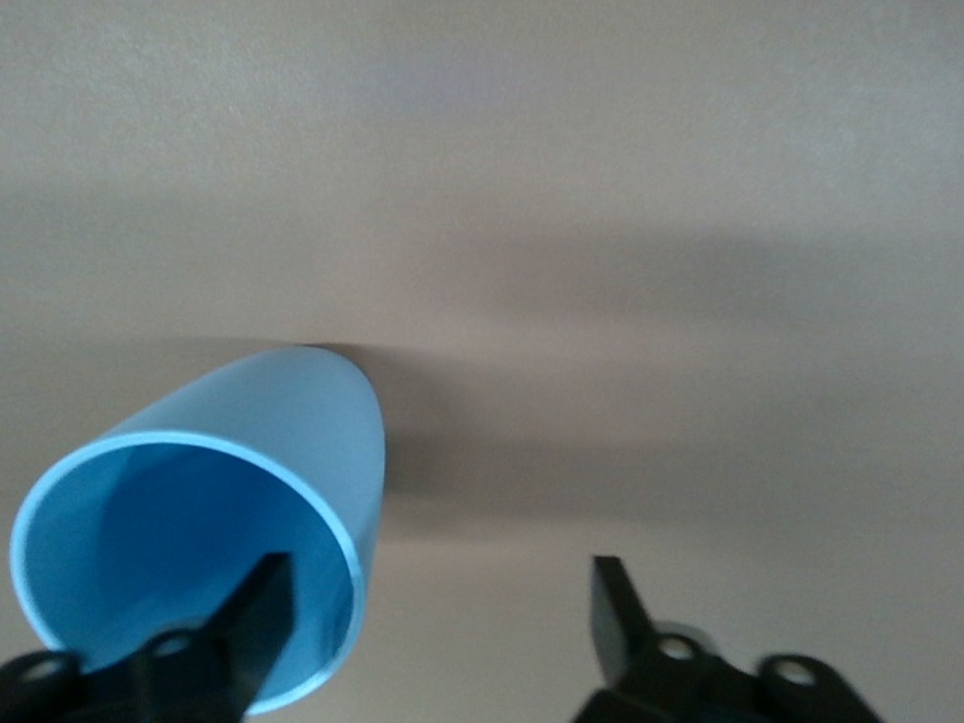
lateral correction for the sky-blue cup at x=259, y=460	left
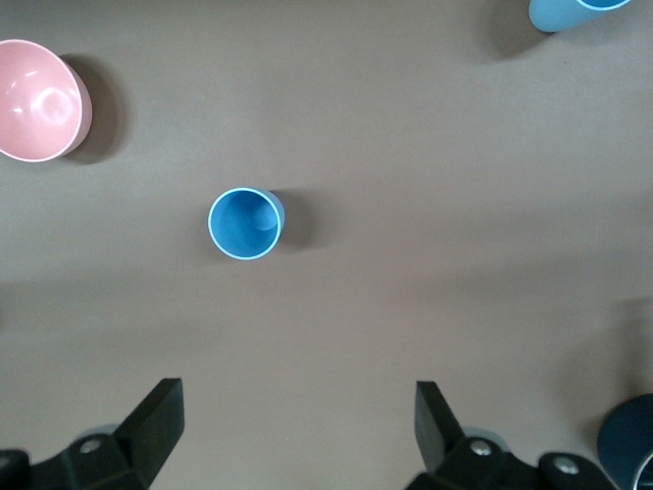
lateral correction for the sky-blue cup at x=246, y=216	left
